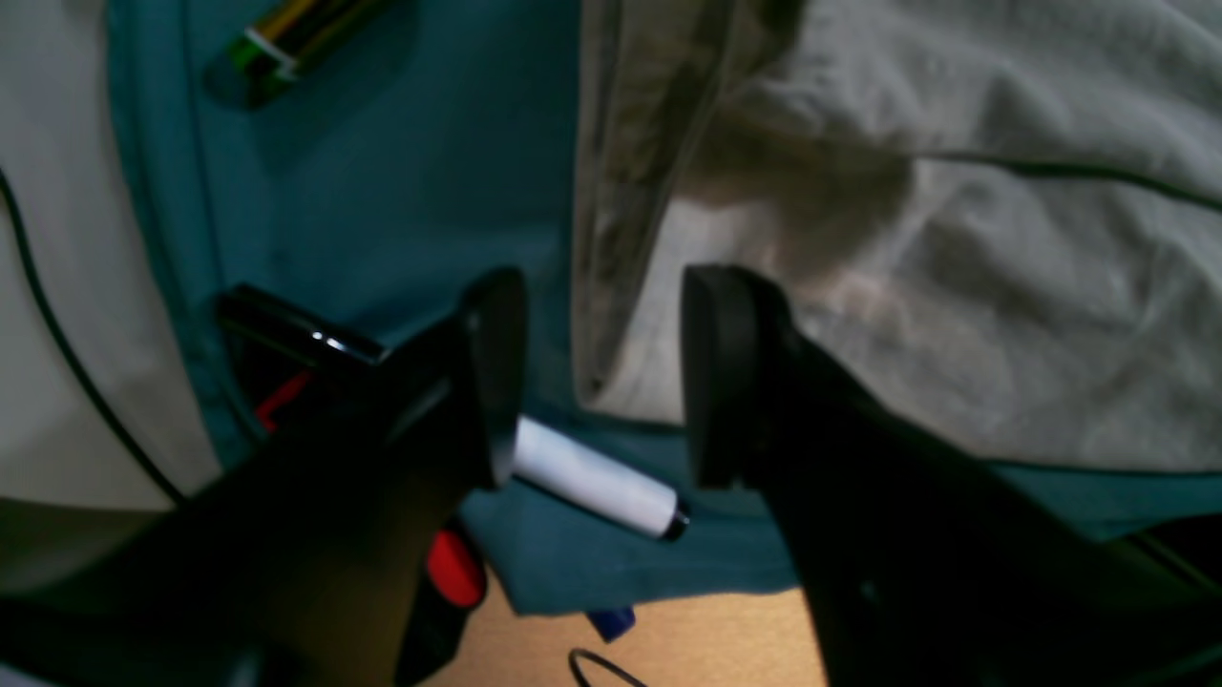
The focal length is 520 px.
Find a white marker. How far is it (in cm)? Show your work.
Pixel: (597, 482)
Endpoints: (584, 509), (610, 457)
Size in pixels = √((610 - 584)² + (509 - 457)²) = 58 px
Physical size ≈ 1.7 cm
Depth = focal length × physical size / size in pixels = 520 × 1.7 / 58 = 15.2 cm
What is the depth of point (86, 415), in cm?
16.8
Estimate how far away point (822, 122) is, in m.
0.10
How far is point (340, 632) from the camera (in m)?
0.06
